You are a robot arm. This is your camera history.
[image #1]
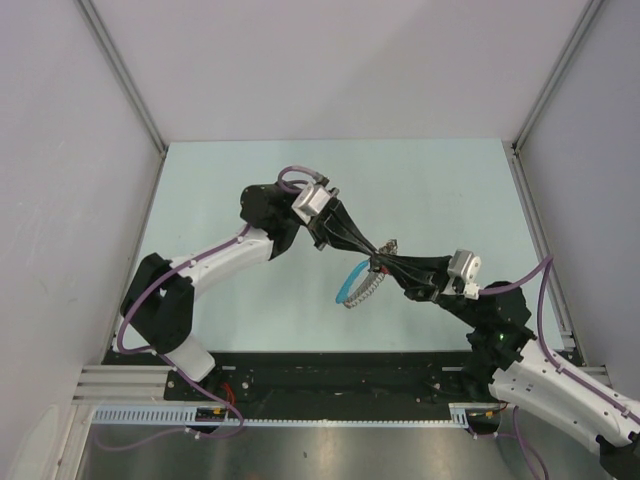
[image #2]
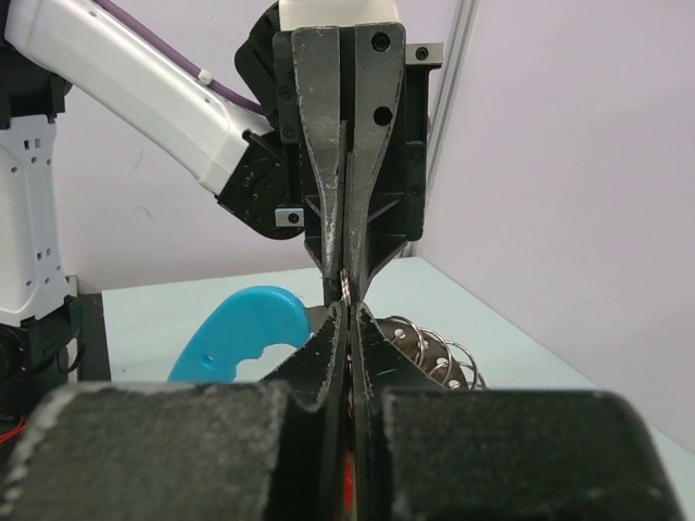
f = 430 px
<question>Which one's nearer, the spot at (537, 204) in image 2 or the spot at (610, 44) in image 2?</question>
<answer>The spot at (610, 44) in image 2 is closest.</answer>
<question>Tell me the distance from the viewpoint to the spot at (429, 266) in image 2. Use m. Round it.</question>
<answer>I'd estimate 1.03 m.</answer>
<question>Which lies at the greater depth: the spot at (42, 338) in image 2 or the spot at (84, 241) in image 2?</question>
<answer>The spot at (84, 241) in image 2 is further away.</answer>
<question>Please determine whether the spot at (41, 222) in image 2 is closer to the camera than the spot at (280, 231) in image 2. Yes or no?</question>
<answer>no</answer>
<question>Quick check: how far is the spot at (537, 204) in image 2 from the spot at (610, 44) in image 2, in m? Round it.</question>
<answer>roughly 0.27 m</answer>
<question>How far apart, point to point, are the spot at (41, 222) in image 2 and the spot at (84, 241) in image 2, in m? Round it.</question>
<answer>Close to 0.38 m.</answer>
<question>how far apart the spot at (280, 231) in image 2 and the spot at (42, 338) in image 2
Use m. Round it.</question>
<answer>Roughly 0.30 m in a straight line.</answer>
